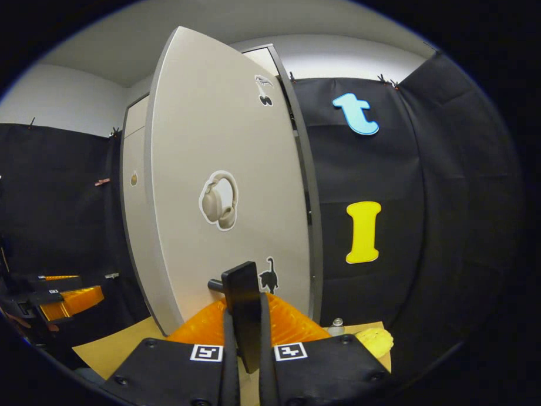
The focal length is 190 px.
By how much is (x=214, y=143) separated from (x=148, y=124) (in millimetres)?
64

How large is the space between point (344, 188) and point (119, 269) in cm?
130.5

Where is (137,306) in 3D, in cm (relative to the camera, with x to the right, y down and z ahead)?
(-79.8, 73.1, 78.1)

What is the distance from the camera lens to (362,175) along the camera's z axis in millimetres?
765

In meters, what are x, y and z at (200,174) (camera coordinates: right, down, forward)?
(-0.057, -0.027, 0.145)

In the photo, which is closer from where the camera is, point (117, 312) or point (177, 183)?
point (177, 183)

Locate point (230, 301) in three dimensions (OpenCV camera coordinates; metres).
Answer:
(-0.024, 0.074, 0.107)

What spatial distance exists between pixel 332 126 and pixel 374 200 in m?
0.42

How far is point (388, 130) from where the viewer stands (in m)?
0.75

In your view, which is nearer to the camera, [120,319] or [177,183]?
[177,183]

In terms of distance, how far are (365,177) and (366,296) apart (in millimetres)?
656

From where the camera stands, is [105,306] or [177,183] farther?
[105,306]

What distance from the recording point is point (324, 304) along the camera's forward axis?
0.78 meters

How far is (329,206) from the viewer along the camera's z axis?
778mm

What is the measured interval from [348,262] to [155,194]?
2.780 feet

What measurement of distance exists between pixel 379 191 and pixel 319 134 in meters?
0.39

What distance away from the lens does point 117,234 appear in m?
0.80

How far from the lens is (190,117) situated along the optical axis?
14.0 cm

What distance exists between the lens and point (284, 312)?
0.352 ft

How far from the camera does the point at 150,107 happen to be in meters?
0.11

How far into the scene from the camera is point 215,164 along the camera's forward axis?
0.520 ft
